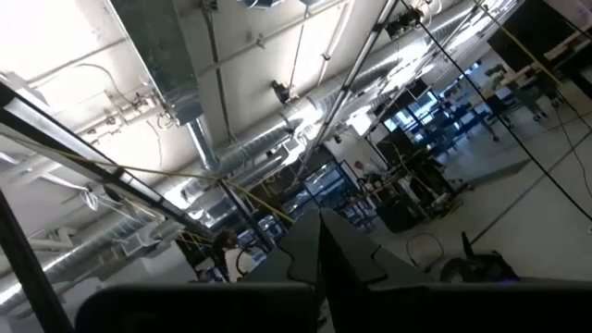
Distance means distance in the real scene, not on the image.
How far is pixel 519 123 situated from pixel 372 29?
110.37 inches

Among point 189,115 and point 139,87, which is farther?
point 189,115

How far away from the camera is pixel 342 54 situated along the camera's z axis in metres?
4.14

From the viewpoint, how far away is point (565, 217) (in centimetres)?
234.9

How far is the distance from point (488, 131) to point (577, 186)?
84.42 inches

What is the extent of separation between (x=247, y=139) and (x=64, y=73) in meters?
2.59

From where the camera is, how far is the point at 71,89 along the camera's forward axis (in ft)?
7.53

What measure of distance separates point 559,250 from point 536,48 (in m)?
2.54

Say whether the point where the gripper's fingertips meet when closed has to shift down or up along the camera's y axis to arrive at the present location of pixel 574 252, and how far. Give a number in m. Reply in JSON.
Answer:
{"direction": "down", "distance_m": 0.526}

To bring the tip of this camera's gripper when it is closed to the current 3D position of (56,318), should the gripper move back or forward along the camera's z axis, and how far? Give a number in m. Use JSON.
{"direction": "forward", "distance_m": 0.546}

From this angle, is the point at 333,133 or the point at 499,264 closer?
the point at 499,264

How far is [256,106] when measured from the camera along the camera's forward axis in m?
4.18

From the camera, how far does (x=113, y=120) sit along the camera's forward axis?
9.012 feet

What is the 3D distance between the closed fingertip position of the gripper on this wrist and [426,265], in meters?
1.47

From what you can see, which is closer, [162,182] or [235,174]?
[162,182]

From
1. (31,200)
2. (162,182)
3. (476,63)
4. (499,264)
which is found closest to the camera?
(499,264)

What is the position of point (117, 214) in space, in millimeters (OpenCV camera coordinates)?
(-2353, 598, 3997)

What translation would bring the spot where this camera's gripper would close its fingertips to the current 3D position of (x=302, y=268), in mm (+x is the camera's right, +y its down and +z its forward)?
(-8, 2, -46)

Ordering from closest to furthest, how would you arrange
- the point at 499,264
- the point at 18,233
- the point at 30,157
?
1. the point at 18,233
2. the point at 499,264
3. the point at 30,157

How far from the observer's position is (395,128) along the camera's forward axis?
4919 mm

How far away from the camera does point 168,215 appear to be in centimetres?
391.2

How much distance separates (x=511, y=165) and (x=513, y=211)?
5.325ft

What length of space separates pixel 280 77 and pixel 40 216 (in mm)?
3245

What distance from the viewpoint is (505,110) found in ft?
14.65

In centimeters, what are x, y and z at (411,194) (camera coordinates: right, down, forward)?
(184.2, 39.5, 468.3)

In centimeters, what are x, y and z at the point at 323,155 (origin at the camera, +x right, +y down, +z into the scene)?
(52.4, -23.4, 523.9)

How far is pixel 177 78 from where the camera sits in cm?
237.8
